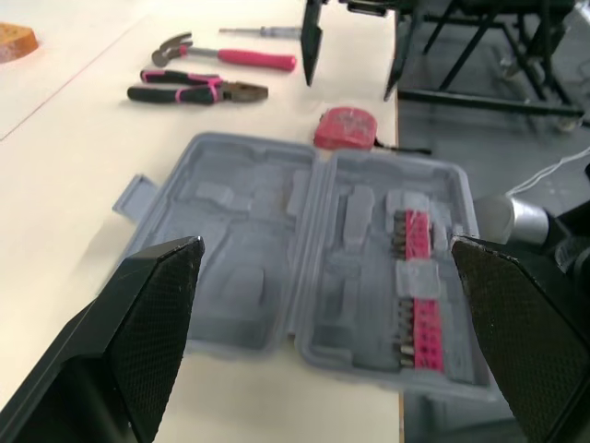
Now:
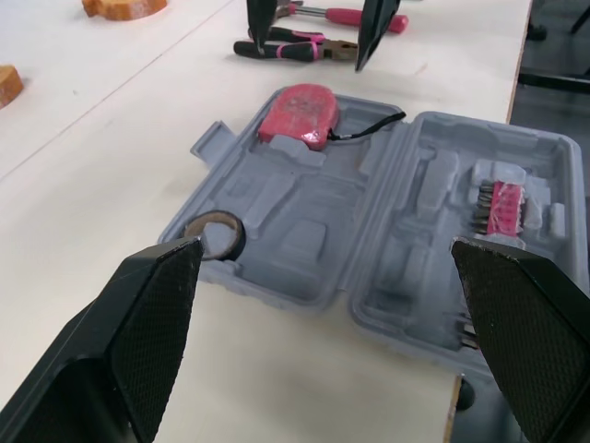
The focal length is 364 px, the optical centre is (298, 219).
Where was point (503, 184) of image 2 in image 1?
[413, 212]
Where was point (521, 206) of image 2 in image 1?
[429, 230]
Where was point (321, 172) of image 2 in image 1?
[250, 215]
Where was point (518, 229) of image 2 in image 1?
[430, 251]
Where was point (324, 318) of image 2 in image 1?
[275, 363]
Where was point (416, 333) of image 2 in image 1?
[361, 362]
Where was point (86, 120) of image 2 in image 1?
out of view
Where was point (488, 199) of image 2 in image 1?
[402, 227]
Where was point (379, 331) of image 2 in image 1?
[329, 368]
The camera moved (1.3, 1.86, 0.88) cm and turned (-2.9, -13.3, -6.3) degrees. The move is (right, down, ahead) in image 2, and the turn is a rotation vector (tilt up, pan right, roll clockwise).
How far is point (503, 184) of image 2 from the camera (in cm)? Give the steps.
Match in image 1: (413, 212)
Lens distortion: small
Corrected for the turn = (413, 212) rotated by (2.9, 13.3, 6.3) degrees = (517, 211)
Parallax in y = 211 - 184 = 27 px
Pixels from centre = 211 - 219 = -8 px
Depth = (focal length · move down - pixels from centre · move ahead) / parallax = (364 · 1.86 - (-8) · 0.88) / 27 = (677.04 - (-7.04)) / 27 = 684.08 / 27 = 25.3 cm
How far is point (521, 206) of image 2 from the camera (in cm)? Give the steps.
Match in image 1: (429, 230)
Lens distortion: small
Corrected for the turn = (429, 230) rotated by (2.9, 13.3, 6.3) degrees = (533, 233)
Parallax in y = 233 - 206 = 27 px
Pixels from centre = 233 - 219 = 14 px
Depth = (focal length · move down - pixels from centre · move ahead) / parallax = (364 · 1.86 - 14 · 0.88) / 27 = (677.04 - 12.32) / 27 = 664.72 / 27 = 24.6 cm
